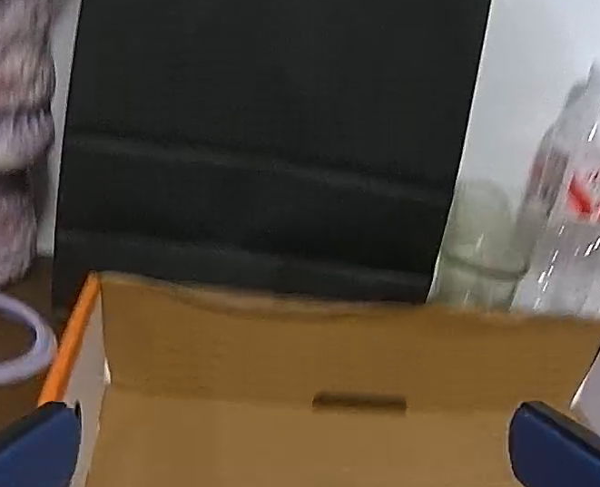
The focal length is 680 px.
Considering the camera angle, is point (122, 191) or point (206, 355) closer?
point (206, 355)

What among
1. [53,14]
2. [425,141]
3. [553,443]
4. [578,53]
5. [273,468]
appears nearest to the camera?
[553,443]

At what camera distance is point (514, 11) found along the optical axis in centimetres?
49.9

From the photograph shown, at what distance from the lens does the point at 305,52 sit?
0.402 m

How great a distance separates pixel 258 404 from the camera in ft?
1.290

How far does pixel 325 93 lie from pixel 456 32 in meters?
0.089

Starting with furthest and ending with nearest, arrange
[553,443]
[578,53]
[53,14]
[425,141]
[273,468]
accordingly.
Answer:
[578,53] > [53,14] > [425,141] > [273,468] > [553,443]

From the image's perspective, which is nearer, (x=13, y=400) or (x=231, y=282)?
(x=13, y=400)

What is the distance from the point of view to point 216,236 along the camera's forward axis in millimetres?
437

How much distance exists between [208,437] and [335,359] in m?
0.087

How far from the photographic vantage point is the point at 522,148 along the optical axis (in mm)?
545

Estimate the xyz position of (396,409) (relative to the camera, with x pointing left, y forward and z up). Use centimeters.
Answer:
(-5.9, 40.7, -10.2)

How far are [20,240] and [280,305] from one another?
0.719ft

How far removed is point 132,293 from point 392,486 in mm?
174

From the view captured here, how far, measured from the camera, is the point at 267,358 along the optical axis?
0.386m

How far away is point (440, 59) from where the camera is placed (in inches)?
15.73

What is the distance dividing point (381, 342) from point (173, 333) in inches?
4.68

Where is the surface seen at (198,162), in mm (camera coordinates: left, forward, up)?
(63, 420, 50)

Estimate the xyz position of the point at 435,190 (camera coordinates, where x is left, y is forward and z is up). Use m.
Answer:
(-0.086, 0.427, 0.033)

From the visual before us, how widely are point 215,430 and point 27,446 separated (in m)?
0.261

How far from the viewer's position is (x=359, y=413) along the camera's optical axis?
399 mm

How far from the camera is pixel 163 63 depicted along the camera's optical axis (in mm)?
398

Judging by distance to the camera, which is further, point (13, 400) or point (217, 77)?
point (217, 77)
